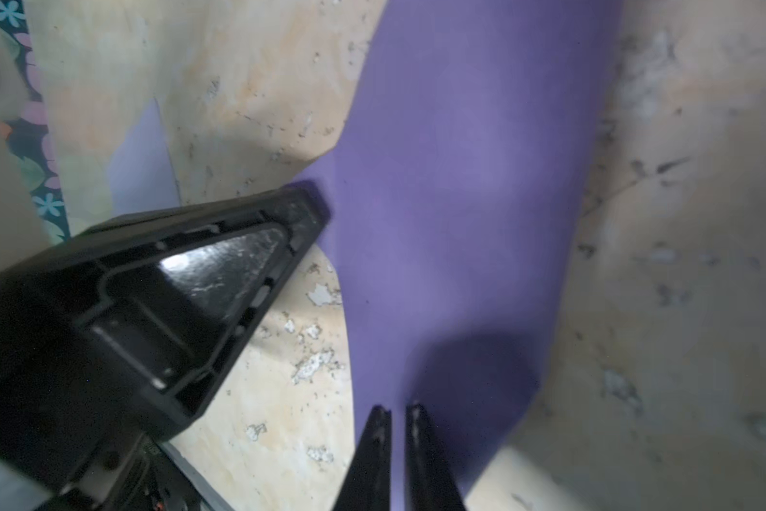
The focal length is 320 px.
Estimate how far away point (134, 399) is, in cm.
10.2
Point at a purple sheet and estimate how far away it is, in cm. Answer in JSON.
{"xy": [451, 175], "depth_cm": 8.7}
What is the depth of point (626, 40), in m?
0.066
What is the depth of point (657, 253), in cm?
6.8
